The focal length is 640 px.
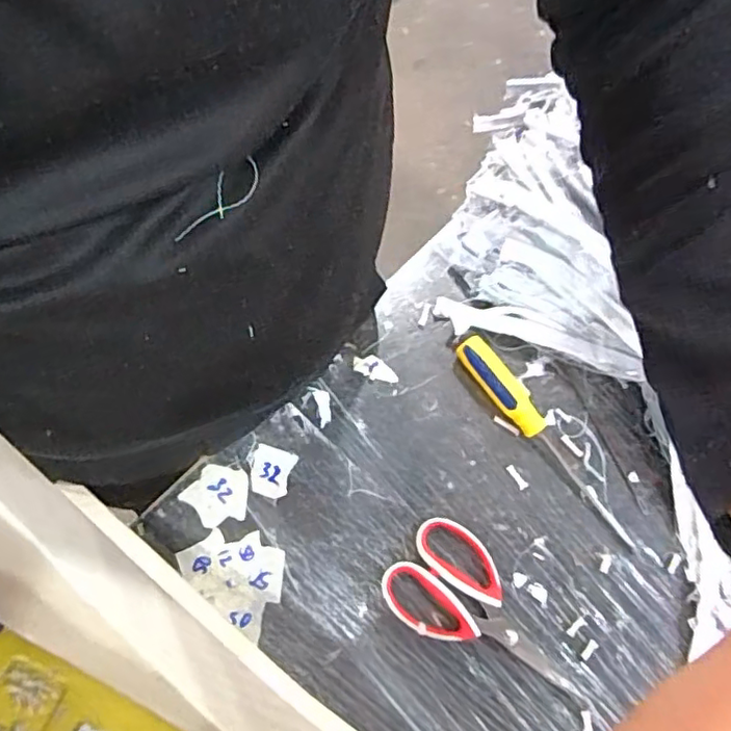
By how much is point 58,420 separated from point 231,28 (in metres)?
0.219

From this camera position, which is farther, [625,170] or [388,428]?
[388,428]

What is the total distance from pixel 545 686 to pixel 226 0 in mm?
590

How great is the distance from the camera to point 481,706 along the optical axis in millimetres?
568

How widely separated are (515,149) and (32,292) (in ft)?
1.719

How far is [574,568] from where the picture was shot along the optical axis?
0.614 m

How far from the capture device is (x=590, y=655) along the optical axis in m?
0.588

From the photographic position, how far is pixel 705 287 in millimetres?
188

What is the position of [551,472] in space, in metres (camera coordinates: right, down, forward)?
(0.181, 0.106, 0.643)

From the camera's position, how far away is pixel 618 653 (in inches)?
23.31

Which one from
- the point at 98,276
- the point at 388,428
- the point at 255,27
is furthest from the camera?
the point at 388,428

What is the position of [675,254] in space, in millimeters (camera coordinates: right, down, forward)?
(94, -34, 205)

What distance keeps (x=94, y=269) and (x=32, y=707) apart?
0.178 metres

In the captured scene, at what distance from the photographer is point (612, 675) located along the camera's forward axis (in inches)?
23.09

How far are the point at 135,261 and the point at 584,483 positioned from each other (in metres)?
0.511

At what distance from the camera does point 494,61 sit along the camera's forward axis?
70.87 inches

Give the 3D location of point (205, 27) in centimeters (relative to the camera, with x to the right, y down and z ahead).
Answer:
(-5.0, -10.6, 20.1)

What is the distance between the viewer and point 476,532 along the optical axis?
24.30 inches

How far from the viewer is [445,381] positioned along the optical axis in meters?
0.662

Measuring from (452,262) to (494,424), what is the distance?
17.9 cm

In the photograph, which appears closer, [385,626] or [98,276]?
[98,276]

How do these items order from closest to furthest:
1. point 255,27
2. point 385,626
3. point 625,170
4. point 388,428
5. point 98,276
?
point 255,27
point 625,170
point 98,276
point 385,626
point 388,428

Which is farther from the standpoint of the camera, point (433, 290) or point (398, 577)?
point (433, 290)
